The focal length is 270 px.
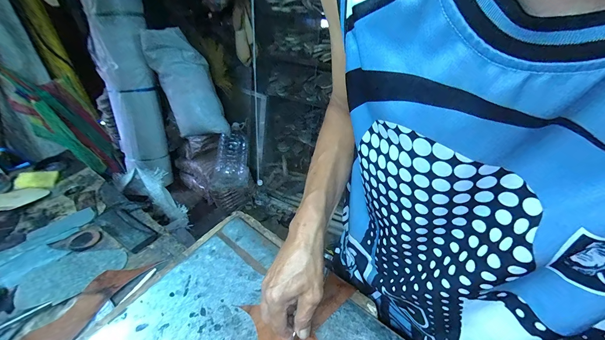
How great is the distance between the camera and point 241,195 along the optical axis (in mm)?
1762

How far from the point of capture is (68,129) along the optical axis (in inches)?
29.97

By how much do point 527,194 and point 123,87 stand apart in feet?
6.617

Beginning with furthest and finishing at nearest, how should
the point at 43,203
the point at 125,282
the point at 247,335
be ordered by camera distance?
the point at 43,203 → the point at 125,282 → the point at 247,335

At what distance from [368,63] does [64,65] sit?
1.107 meters

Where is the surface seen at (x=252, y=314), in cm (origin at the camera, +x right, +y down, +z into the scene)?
(-7.2, 21.0, 38.5)

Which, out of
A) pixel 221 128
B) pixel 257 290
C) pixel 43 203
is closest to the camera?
pixel 257 290

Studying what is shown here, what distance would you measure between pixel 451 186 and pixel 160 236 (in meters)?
0.553

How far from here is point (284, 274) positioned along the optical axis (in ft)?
1.037

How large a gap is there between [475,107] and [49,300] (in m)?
0.637

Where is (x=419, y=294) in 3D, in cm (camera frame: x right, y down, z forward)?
(11.9, 12.6, 27.0)

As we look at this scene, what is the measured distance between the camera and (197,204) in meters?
1.848

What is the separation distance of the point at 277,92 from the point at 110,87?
1021 millimetres

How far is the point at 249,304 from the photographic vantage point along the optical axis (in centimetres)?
39.6

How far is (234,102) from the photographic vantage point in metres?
1.843

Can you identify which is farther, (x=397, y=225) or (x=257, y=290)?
(x=257, y=290)

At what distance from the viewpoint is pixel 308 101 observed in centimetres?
158.1

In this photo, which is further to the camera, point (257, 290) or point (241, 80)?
point (241, 80)

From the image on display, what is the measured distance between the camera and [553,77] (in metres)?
0.132

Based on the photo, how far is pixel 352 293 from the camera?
40.5 cm

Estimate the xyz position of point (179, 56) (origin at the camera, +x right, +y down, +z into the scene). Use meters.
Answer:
(-0.765, -0.710, 1.653)

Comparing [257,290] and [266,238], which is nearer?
[257,290]

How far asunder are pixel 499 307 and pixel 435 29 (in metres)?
0.239
